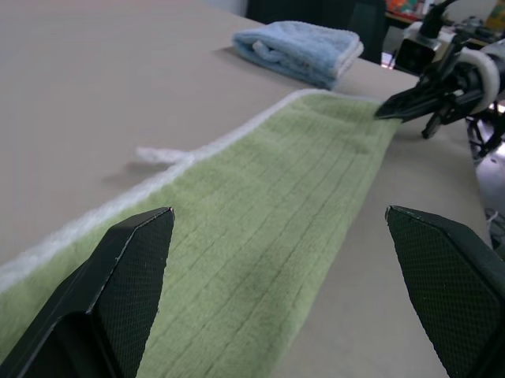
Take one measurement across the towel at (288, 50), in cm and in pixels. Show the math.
Physical size ≈ 16.5 cm
Opposite edges: (233, 40), (352, 62)
Apparent size = √((352 − 233)² + (62 − 40)²) = 121 px
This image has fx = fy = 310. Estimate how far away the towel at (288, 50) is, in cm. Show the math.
Depth = focal length × physical size ÷ apparent size = 310 × 16.5 ÷ 121 = 42.3 cm
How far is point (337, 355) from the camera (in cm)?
13.3
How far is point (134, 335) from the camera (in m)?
0.070
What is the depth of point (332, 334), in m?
0.140
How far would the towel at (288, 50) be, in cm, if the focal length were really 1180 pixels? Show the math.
Depth = focal length × physical size ÷ apparent size = 1180 × 16.5 ÷ 121 = 160.9 cm
